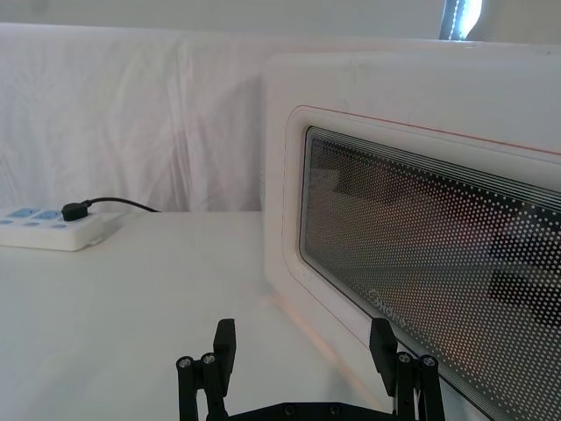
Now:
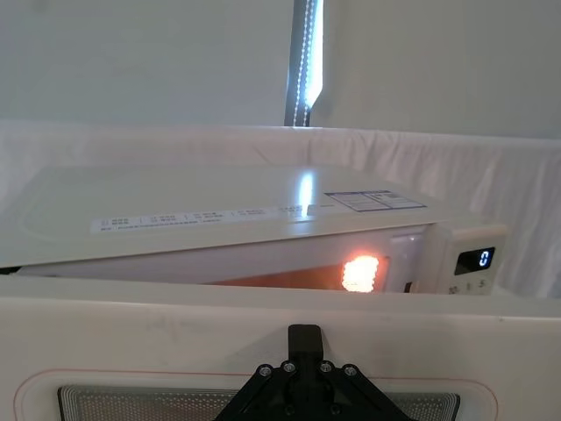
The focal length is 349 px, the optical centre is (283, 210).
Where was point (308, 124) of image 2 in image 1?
hidden
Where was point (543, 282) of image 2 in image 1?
out of view
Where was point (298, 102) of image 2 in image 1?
[453, 29]
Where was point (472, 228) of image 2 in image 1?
out of view
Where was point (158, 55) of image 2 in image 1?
out of view
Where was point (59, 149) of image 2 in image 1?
[269, 52]
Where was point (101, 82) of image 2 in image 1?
[283, 18]
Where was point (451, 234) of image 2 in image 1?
out of view
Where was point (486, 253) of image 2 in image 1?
out of view
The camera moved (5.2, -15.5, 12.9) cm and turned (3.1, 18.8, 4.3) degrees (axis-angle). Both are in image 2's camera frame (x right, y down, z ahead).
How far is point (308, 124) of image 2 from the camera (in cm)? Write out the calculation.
In image 1: hidden, so can't triangulate
Depth by eye ≈ 85.1 cm
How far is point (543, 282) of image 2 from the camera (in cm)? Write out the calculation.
In image 1: out of view, so can't triangulate
Depth by eye ≈ 114.6 cm
